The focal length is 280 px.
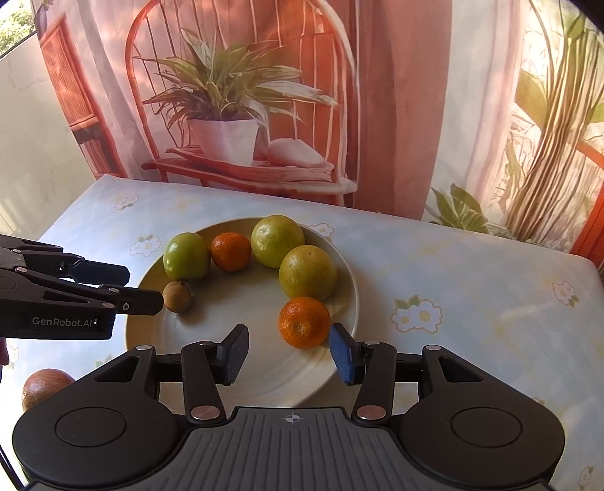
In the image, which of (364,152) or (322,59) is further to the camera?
(364,152)

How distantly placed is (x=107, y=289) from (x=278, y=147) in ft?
1.08

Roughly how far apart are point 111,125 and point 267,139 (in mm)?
390

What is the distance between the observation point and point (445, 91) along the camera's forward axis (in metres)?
0.25

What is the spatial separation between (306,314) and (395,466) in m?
0.15

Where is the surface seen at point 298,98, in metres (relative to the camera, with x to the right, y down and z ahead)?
(0.013, -0.221, 0.326)

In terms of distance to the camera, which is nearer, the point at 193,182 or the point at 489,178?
the point at 489,178

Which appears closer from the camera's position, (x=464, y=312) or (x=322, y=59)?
(x=464, y=312)

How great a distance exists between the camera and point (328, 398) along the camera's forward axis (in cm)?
18.5

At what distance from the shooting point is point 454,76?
0.23 meters

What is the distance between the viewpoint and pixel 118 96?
1.360 ft

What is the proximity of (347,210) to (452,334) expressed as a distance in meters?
0.19

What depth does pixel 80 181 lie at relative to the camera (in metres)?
0.80

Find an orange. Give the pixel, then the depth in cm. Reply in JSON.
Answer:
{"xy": [304, 321], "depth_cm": 18.9}

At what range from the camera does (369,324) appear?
0.720 ft

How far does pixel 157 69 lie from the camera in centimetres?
34.8

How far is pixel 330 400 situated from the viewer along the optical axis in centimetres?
18.3

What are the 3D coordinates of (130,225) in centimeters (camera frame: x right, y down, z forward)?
(-22.1, -5.8, 35.0)
